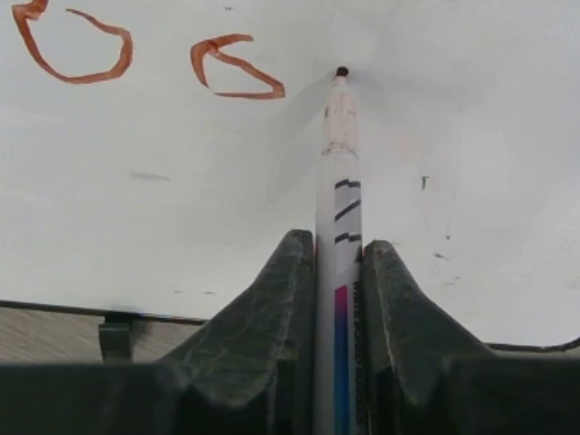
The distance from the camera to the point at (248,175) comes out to 8.6 inches.
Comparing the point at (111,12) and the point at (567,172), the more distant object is the point at (567,172).
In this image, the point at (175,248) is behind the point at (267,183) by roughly 1.6 inches.
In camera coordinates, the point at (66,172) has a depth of 8.8 inches.
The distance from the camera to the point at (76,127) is 8.1 inches.
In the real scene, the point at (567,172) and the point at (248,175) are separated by 4.0 inches, point to point.
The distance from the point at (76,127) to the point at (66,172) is 1.0 inches.
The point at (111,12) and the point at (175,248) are 4.5 inches apart.
